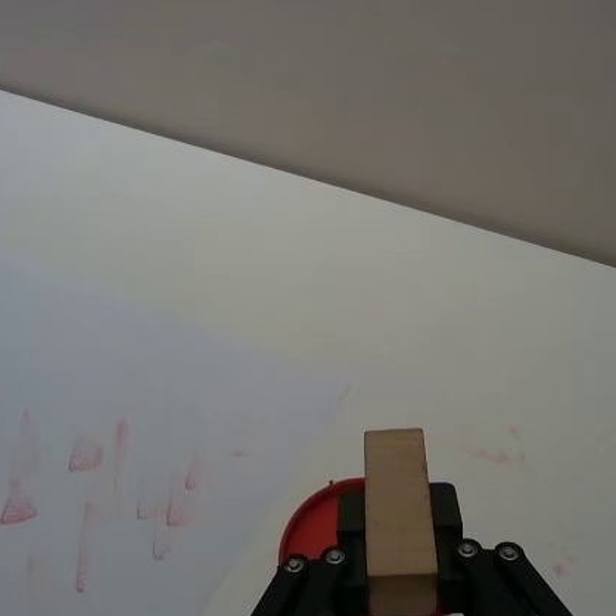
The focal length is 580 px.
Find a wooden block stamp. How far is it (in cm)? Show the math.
Pixel: (398, 516)
Endpoints: (364, 525), (433, 522)
Size in pixels = √((433 - 364)² + (525 - 522)²) = 69 px
True size ≈ 1.8 cm
Depth = focal length × true size / size in pixels = 580 × 1.8 / 69 = 15.1 cm
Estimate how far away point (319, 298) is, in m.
0.32
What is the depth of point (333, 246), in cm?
35.8
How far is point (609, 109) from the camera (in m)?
0.33
